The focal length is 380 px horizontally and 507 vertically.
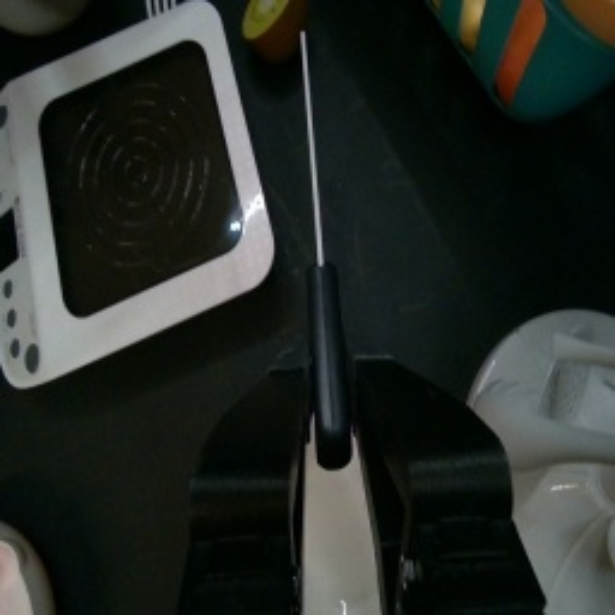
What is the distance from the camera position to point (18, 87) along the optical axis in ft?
0.765

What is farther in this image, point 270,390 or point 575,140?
point 575,140

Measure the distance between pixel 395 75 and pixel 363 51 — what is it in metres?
0.026

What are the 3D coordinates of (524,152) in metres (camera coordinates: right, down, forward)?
(0.139, -0.074, 0.241)

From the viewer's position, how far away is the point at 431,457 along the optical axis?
7.3cm

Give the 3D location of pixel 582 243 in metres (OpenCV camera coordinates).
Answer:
(0.167, -0.028, 0.228)

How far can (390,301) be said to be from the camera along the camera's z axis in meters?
0.229

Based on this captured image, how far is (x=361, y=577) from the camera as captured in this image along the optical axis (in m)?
0.203

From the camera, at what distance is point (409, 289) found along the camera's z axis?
0.230 metres

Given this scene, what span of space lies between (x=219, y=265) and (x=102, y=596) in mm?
154

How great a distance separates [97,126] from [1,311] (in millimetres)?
101

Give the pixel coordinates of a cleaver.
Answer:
(320, 229)

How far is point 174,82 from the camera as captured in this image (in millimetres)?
234

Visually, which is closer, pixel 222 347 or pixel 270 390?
pixel 270 390

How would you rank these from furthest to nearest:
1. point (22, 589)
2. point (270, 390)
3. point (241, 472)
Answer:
point (22, 589) → point (270, 390) → point (241, 472)

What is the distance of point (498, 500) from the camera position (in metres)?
0.072

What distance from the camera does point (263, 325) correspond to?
0.231 m

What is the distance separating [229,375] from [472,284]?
0.500 feet
